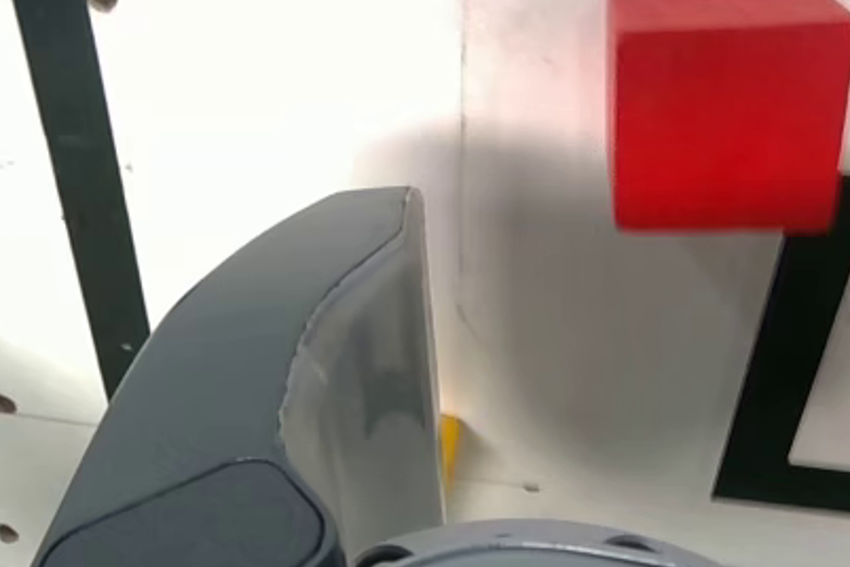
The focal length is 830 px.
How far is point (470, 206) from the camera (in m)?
0.208
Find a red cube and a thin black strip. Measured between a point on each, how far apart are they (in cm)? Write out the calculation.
Red cube: at (728, 70), depth ≈ 13.8 cm
Thin black strip: at (51, 17), depth ≈ 20.1 cm
Difference in the image plane ≈ 14.4 cm
Depth difference = 20.1 - 13.8 = 6.3 cm
Distance = √(difference in the image plane² + depth difference²) = √(14.4² + 6.3²) = 15.7 cm
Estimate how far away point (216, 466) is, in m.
0.075
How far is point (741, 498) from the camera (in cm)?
24.3
